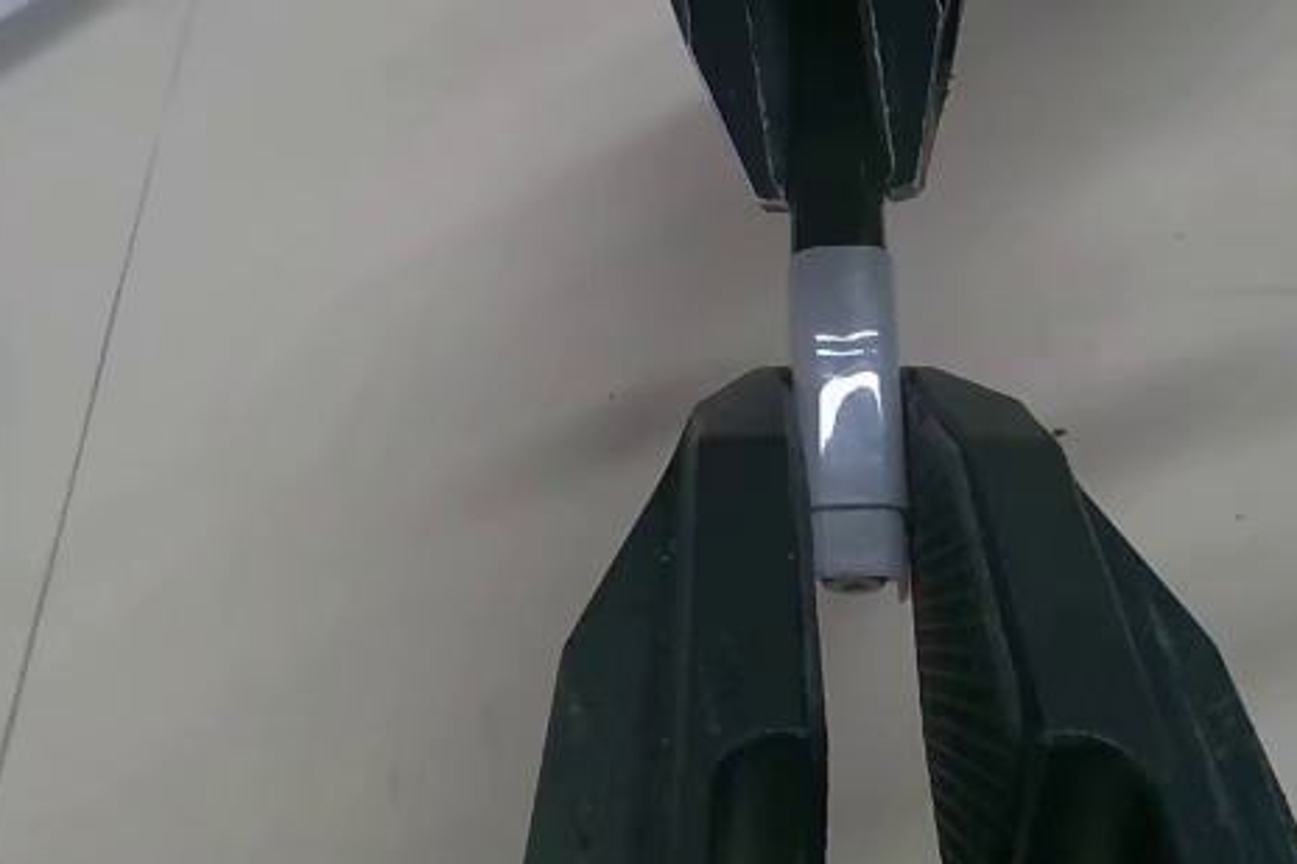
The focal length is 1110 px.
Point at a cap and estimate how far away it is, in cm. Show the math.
Position in the image: (842, 412)
Endpoints: (838, 248), (860, 588)
Span in pixels = √((860 − 838)² + (588 − 248)²) = 341 px
Actual span ≈ 2.9 cm
Depth = focal length × actual span ÷ span in pixels = 1110 × 2.9 ÷ 341 = 9.4 cm
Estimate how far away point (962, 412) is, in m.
0.086
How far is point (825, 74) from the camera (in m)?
0.102
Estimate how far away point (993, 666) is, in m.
0.064
